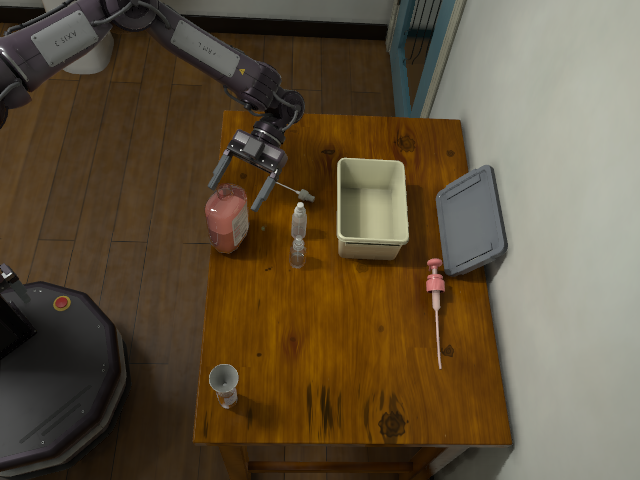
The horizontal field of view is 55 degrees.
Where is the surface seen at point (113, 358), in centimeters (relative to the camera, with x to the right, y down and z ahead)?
(-56.8, 32.6, 168.7)

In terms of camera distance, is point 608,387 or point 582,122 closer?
point 608,387

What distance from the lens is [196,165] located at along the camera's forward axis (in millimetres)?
2349

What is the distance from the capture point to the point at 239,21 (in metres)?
2.66

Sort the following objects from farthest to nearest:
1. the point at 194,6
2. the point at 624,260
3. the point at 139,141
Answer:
the point at 194,6 → the point at 139,141 → the point at 624,260

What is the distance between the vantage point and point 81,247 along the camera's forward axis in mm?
2140

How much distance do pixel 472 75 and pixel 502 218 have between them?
42.5 cm

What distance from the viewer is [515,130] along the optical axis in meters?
1.20

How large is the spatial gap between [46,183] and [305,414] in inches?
61.97

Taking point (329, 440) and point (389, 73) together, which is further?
point (389, 73)

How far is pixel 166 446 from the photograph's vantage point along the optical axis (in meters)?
1.82

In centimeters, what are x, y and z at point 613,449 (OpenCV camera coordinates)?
(39.2, 28.0, 82.0)

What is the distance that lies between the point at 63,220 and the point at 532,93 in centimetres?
169.6

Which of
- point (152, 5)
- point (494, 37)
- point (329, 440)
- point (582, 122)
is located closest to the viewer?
point (582, 122)

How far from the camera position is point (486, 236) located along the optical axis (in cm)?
126.4

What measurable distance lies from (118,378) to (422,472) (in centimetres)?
85.3

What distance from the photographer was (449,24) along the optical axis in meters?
1.67

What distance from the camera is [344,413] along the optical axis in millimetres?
1161

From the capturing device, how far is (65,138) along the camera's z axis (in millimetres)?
2372

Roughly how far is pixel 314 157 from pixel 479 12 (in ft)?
1.69

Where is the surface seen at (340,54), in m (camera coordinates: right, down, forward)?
(0.090, -0.816, 2.701)

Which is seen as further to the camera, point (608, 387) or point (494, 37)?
point (494, 37)

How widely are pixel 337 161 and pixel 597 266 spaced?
28.37 inches
